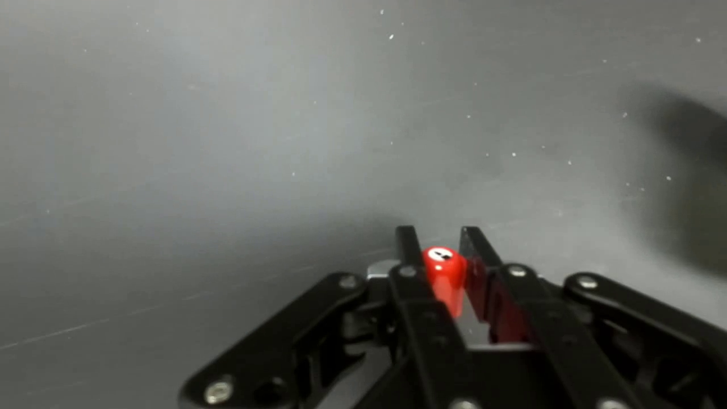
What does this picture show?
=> It shows a black robotic gripper with a small red object between its fingers, over a speckled grey surface.
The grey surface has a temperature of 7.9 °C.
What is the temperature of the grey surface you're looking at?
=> The grey surface is at 7.9 °C.
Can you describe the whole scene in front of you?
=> My black gripper is at the bottom of the view, with a small, shiny red object between its two fingers. Behind it is a plain grey surface with scattered light specks and faint scratches. A dark, blurry shadow falls on the right side.
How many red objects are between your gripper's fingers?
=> There is one red object between my fingers.
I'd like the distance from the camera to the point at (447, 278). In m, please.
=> 0.159
